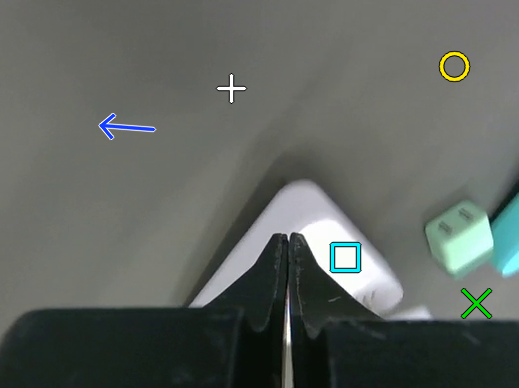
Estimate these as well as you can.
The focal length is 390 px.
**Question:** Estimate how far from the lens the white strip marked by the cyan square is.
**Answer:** 229mm.

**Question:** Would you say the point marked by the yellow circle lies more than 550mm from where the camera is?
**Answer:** No.

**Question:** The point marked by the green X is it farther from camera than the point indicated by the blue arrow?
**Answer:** Yes.

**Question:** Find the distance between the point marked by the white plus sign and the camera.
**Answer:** 191mm.

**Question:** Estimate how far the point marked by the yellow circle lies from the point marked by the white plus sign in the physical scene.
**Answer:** 135mm.

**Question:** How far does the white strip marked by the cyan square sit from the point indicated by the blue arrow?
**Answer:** 150mm.

